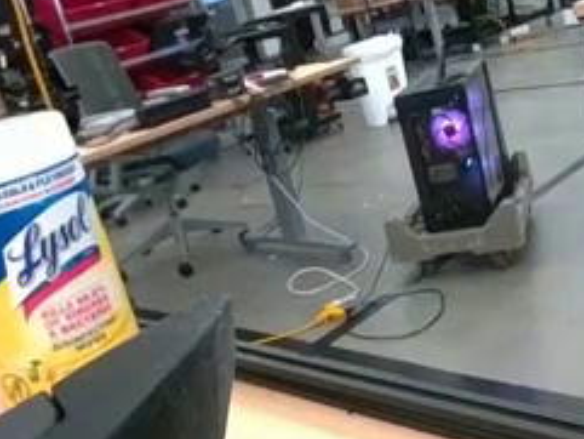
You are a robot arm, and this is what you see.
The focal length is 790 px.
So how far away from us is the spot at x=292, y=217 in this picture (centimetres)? The depth is 315.3 centimetres.
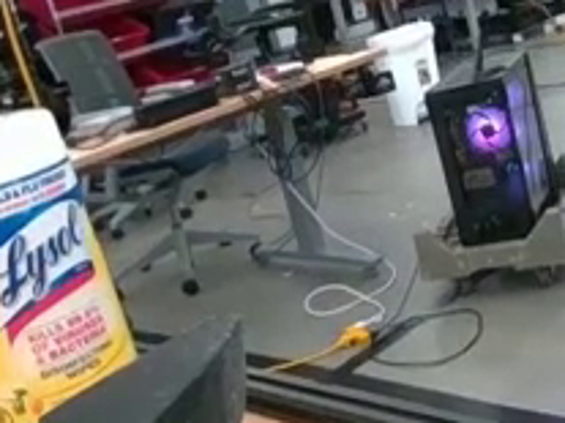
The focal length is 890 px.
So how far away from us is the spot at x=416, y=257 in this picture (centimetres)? The depth is 302.3 centimetres.
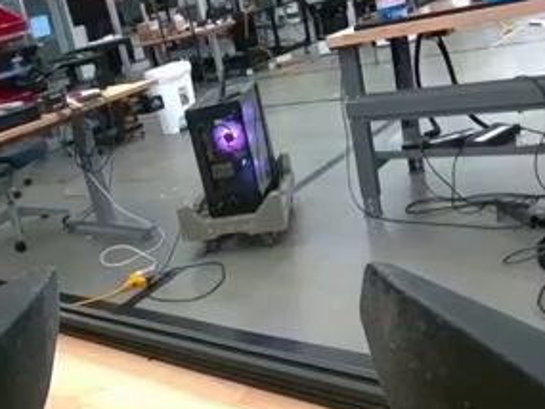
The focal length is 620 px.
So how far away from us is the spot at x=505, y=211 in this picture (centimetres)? The depth is 258.2 centimetres.
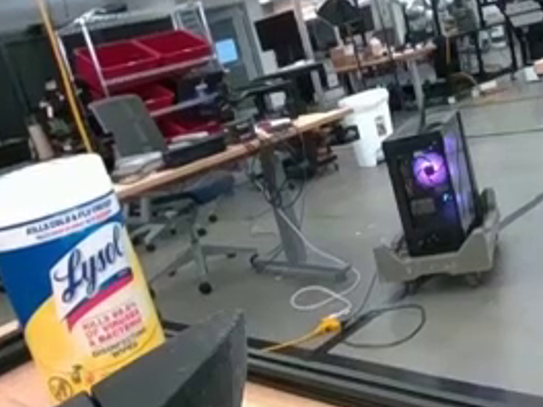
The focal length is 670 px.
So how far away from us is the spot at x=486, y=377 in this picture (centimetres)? The depth is 190.7 centimetres.
